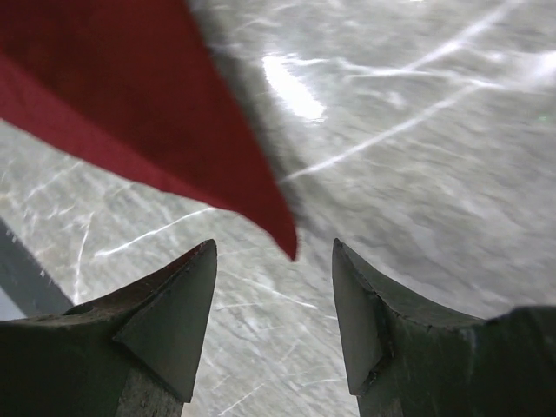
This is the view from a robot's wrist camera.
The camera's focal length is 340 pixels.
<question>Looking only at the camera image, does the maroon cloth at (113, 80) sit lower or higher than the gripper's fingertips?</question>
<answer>In the camera image, the maroon cloth at (113, 80) appears higher than the gripper's fingertips.</answer>
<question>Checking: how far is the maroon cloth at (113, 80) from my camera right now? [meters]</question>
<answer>Roughly 0.224 m from the viewpoint.</answer>
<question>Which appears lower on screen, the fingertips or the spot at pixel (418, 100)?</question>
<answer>The fingertips are lower in the frame.</answer>
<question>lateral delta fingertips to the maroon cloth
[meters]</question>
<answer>Probably 0.109 m to the left.</answer>
